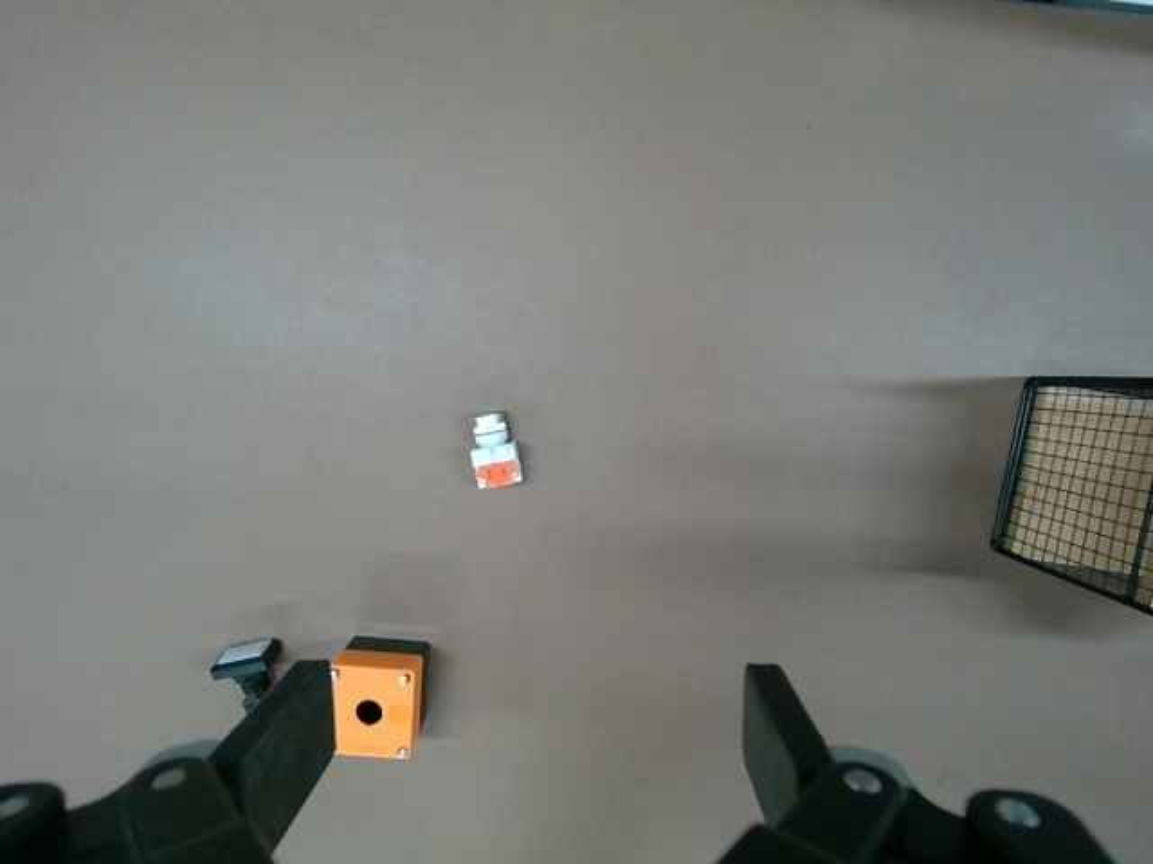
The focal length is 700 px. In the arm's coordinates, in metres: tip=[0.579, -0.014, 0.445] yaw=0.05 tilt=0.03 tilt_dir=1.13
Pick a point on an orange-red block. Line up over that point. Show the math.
Orange-red block: at (490, 452)
Where the gripper would land: (563, 480)
Gap right in the image: about -0.060 m
Gap up in the image: about 0.027 m
Image right, in the arm's axes = (cos(yaw), sin(yaw)) = (cos(0.05), sin(0.05)) = (0.999, 0.050)
Image up, in the arm's axes = (-sin(yaw), cos(yaw)) = (-0.050, 0.999)
Move = gap right * image right + gap up * image up = -0.060 * (0.999, 0.050) + 0.027 * (-0.050, 0.999) = (-0.061, 0.024) m
New position = tip + move = (0.579, -0.014) + (-0.061, 0.024) = (0.518, 0.010) m
Distance to move = sqrt((-0.061)^2 + 0.024^2) = 0.066 m
Already lined up (within 0.02 m)? 0.066 >= 0.02, so no
